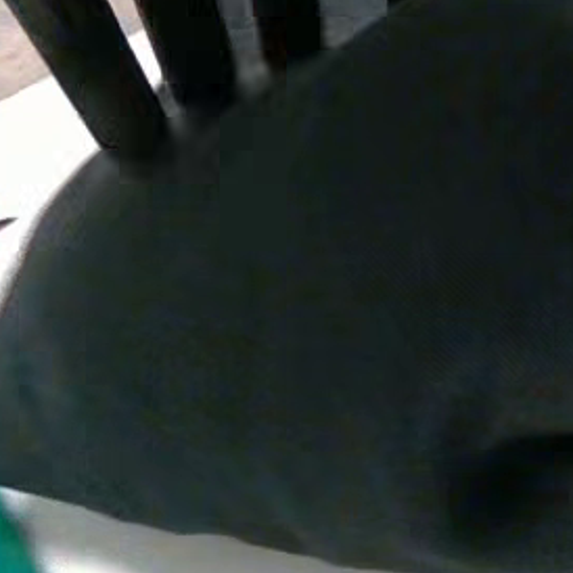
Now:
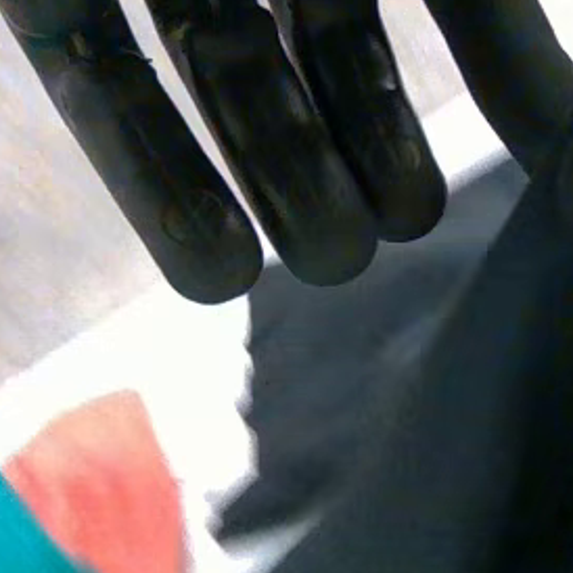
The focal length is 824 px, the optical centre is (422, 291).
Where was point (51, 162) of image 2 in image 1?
out of view
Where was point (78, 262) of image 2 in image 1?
out of view
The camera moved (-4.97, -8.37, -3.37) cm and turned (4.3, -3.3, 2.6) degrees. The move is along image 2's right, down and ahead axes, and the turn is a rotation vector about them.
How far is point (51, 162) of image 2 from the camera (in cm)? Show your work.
Same point in image 1: out of view, so can't triangulate
Depth: about 55.3 cm
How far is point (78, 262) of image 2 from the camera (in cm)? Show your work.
Same point in image 1: out of view, so can't triangulate
Depth: about 58.1 cm
